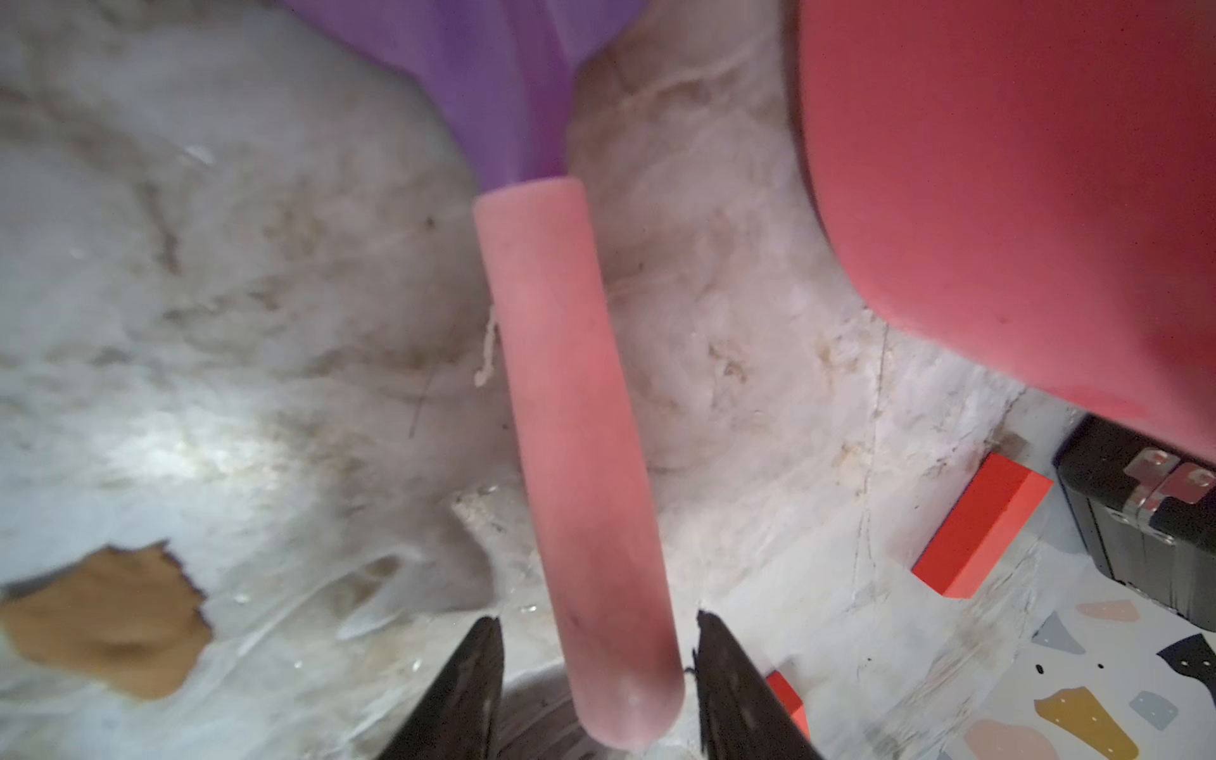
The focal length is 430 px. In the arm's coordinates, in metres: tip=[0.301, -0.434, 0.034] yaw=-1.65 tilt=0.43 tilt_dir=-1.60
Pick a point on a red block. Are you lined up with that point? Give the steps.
Red block: at (1007, 489)
Where the gripper would land: (570, 572)
Error right in the picture ≈ 0.182 m
Error up in the picture ≈ -0.022 m, after correcting for the viewing angle (in raw pixels, the point is above the landing spot)
Picture right, in the arm's axes = (cos(yaw), sin(yaw)) = (cos(-1.65), sin(-1.65)) = (-0.079, -0.997)
Picture up, in the arm's axes = (-sin(yaw), cos(yaw)) = (0.997, -0.079)
Move = error right * picture right + error up * picture up = 0.182 * (-0.079, -0.997) + (-0.022) * (0.997, -0.079) = (-0.036, -0.180) m
Goal = tip + move = (0.301, -0.434) + (-0.036, -0.180) = (0.265, -0.614) m
Distance to move = sqrt((-0.036)^2 + (-0.180)^2) = 0.184 m
Lined up (within 0.02 m)? 0.184 >= 0.02, so no
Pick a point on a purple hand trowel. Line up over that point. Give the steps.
Purple hand trowel: at (496, 56)
Where the gripper would land: (570, 572)
Error right in the picture ≈ -0.009 m
Error up in the picture ≈ 0.101 m
Picture right, in the arm's axes = (cos(yaw), sin(yaw)) = (cos(-1.65), sin(-1.65)) = (-0.079, -0.997)
Picture up, in the arm's axes = (-sin(yaw), cos(yaw)) = (0.997, -0.079)
Move = error right * picture right + error up * picture up = -0.009 * (-0.079, -0.997) + 0.101 * (0.997, -0.079) = (0.101, 0.001) m
Goal = tip + move = (0.301, -0.434) + (0.101, 0.001) = (0.402, -0.433) m
Distance to move = sqrt(0.101^2 + 0.001^2) = 0.101 m
Already lined up (within 0.02 m)? 0.101 >= 0.02, so no
